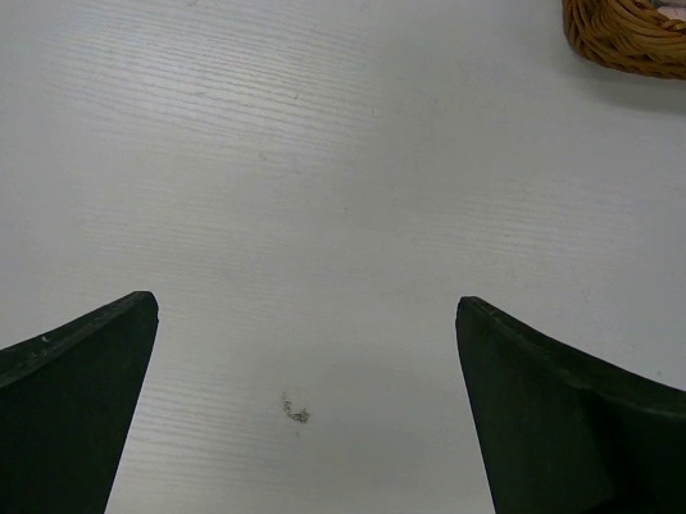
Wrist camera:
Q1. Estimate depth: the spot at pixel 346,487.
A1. 31.3 cm

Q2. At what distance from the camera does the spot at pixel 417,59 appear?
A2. 30.4 cm

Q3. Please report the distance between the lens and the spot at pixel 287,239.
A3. 30.1 cm

